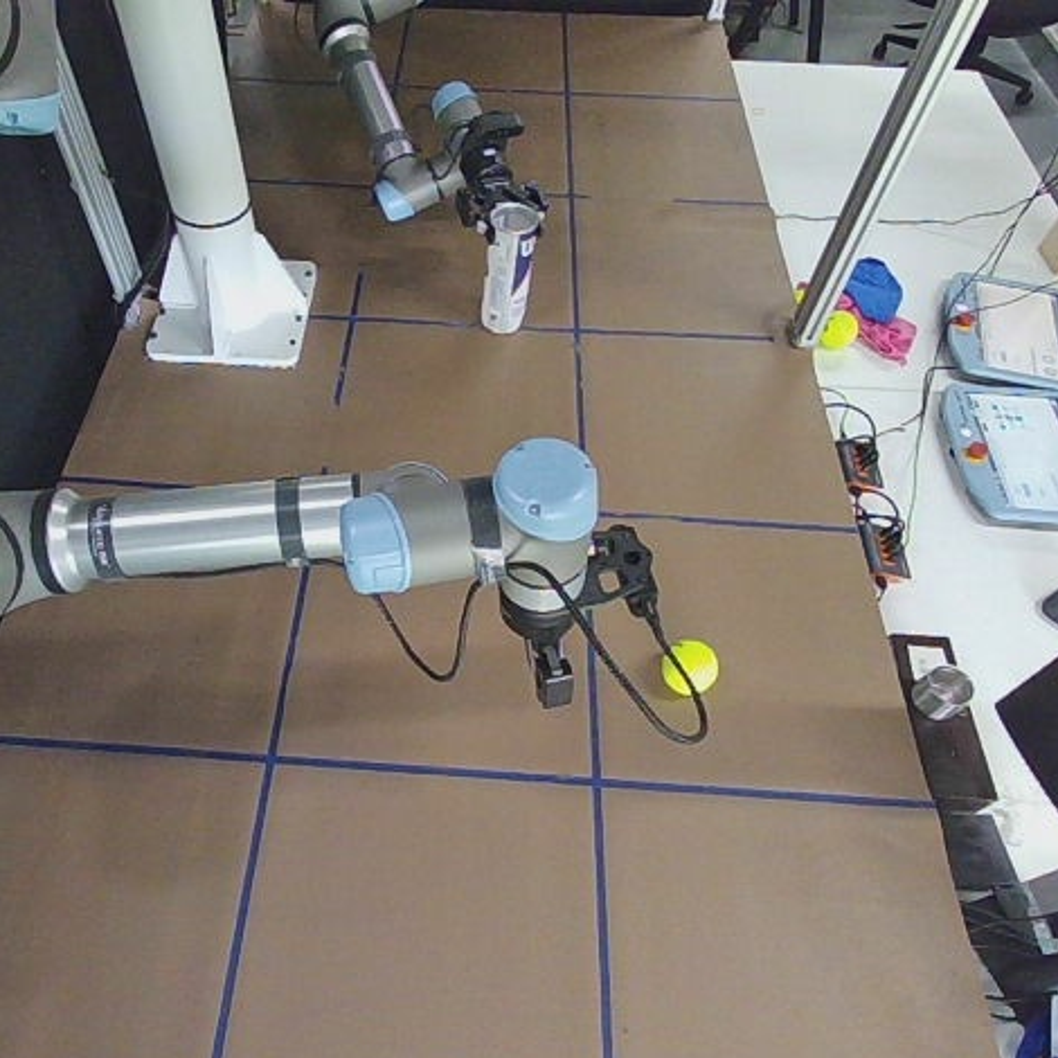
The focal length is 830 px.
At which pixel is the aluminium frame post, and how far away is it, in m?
(948, 39), 1.019 m
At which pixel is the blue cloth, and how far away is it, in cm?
(876, 291), 164.8 cm
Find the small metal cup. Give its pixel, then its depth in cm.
(946, 692), 108.4 cm
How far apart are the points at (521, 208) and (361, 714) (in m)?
0.836
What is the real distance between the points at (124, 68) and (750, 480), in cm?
107.1
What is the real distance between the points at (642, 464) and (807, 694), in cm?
41.2
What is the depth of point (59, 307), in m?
1.420
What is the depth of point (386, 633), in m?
1.125
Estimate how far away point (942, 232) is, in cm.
179.2
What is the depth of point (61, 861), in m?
0.952
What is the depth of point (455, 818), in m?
0.981
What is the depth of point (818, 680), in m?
1.083
